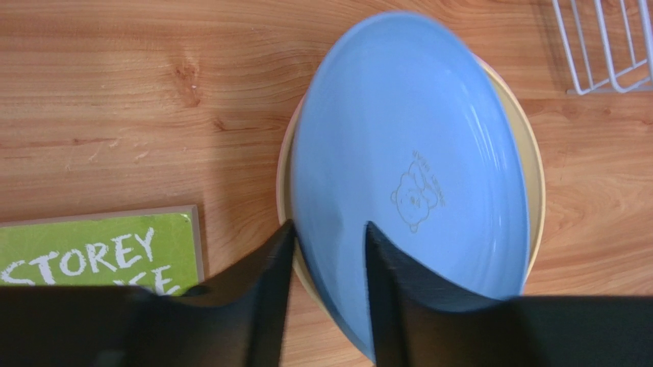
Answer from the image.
Which is the farther of the green book seen at (125, 247) and the blue plate seen at (404, 163) from the gripper's fingertips?
The green book.

Are the fingertips left or right of the tan plate seen at (524, 136) from this viewpoint?
Left.

On the screen, to get to the green book seen at (125, 247), which vertical direction does the tan plate seen at (524, 136) need to take?
Down.

Is the green book seen at (125, 247) a place that the tan plate seen at (524, 136) reaches by moving closer to the camera or farther from the camera?
Closer.

